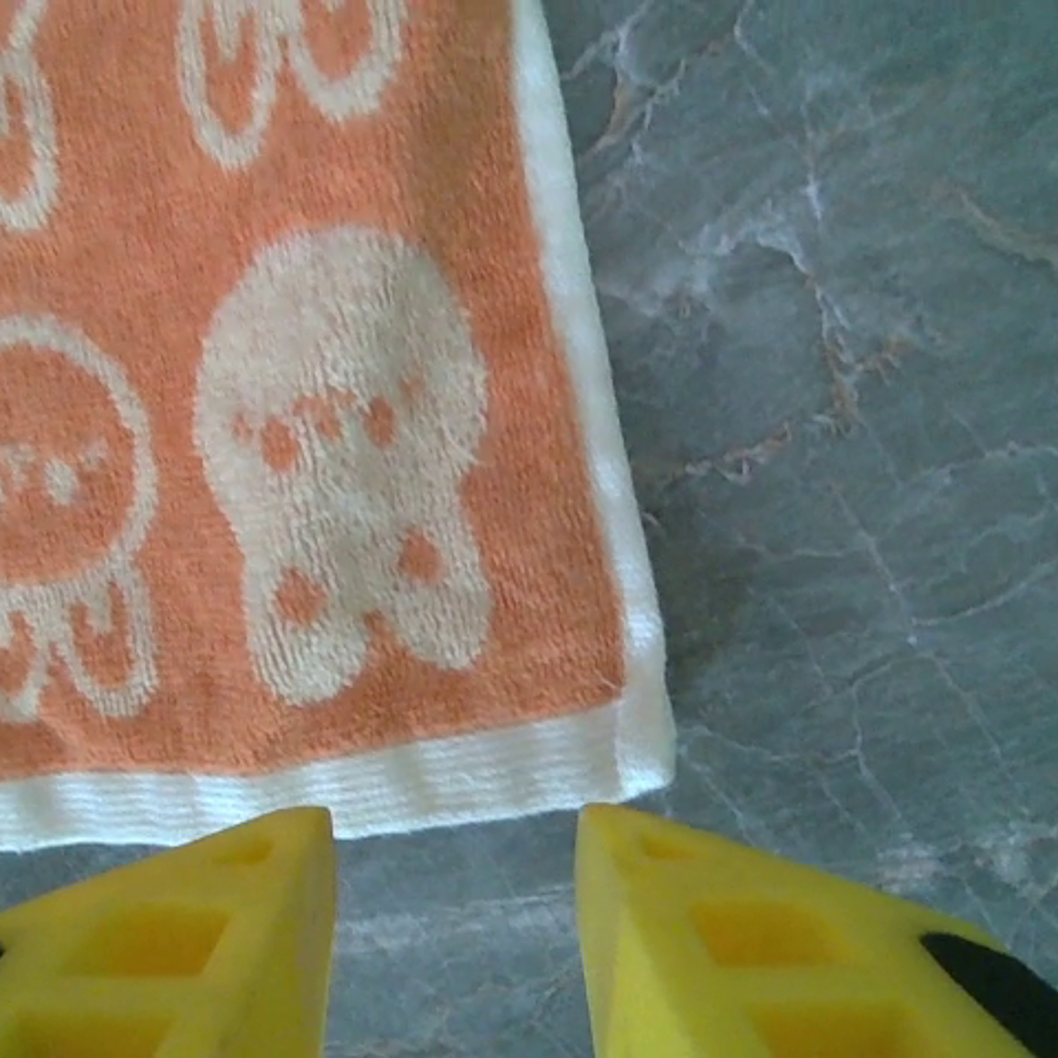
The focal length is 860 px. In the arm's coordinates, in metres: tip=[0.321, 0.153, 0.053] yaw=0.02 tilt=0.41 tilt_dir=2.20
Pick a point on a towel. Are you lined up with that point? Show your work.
Towel: at (186, 497)
Spot straight below the gripper: (510, 734)
Error right in the picture ≈ -0.051 m
Error up in the picture ≈ 0.034 m
Picture right, in the arm's axes = (cos(yaw), sin(yaw)) = (cos(0.02), sin(0.02)) = (1.000, 0.020)
Picture up, in the arm's axes = (-sin(yaw), cos(yaw)) = (-0.020, 1.000)
Move = error right × picture right + error up × picture up = -0.051 × (1.000, 0.020) + 0.034 × (-0.020, 1.000) = (-0.052, 0.033) m
New position = tip + move = (0.321, 0.153) + (-0.052, 0.033) = (0.269, 0.186) m
Distance to move = √((-0.052)² + 0.033²) = 0.062 m
Lined up (within 0.02 m)? 0.062 ≥ 0.02, so no
